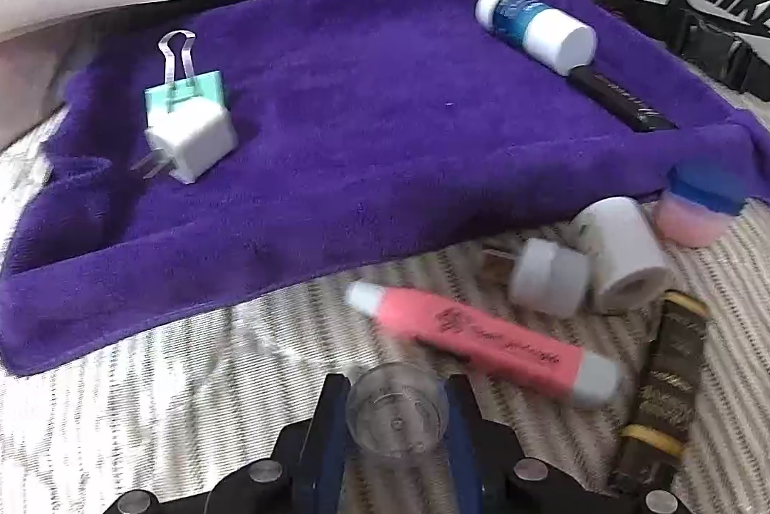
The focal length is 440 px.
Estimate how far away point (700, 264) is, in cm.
15.5
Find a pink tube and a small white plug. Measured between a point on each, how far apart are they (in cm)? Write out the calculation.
Pink tube: at (488, 345), depth ~ 12.6 cm
Small white plug: at (549, 274), depth ~ 12.8 cm
Offset in the image plane ~ 2.9 cm
Depth offset = 12.8 - 12.6 = 0.2 cm
Distance = sqrt(offset in the image plane**2 + depth offset**2) = sqrt(2.9**2 + 0.2**2) = 2.9 cm
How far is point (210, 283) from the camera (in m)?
0.131
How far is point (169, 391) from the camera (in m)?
0.128
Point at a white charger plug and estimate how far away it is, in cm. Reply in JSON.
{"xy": [193, 138], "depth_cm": 16.5}
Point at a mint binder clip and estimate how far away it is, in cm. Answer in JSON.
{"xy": [182, 88], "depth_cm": 19.6}
